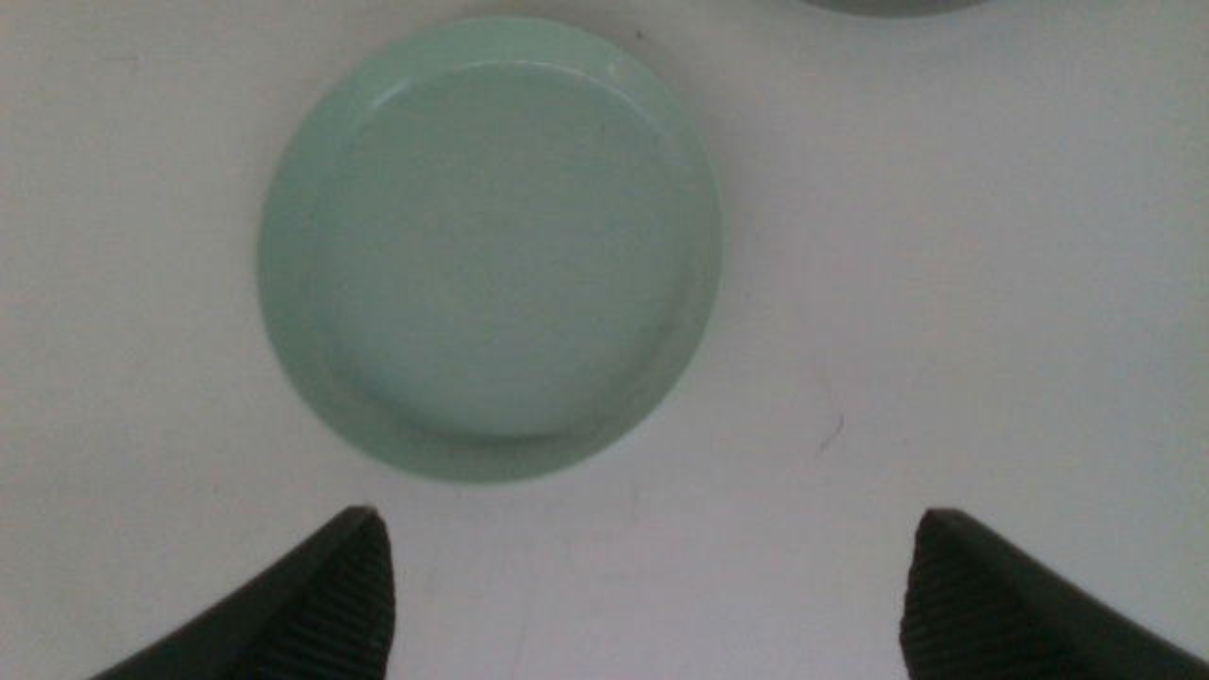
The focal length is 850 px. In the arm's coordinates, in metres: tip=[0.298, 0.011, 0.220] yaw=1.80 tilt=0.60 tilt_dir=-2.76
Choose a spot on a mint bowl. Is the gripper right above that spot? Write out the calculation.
Mint bowl: at (490, 246)
Spot straight below the gripper: (680, 560)
Offset right in the image: about -0.075 m
Offset up in the image: about 0.125 m
Image right, in the arm's axes = (cos(yaw), sin(yaw)) = (cos(1.80), sin(1.80)) = (-0.227, 0.974)
Image up, in the arm's axes = (-sin(yaw), cos(yaw)) = (-0.974, -0.227)
Move = offset right * image right + offset up * image up = -0.075 * (-0.227, 0.974) + 0.125 * (-0.974, -0.227) = (-0.105, -0.101) m
Target = tip + move = (0.298, 0.011) + (-0.105, -0.101) = (0.193, -0.090) m
Distance to move = sqrt((-0.105)^2 + (-0.101)^2) = 0.146 m
Lined up (within 0.02 m)? 0.146 >= 0.02, so no
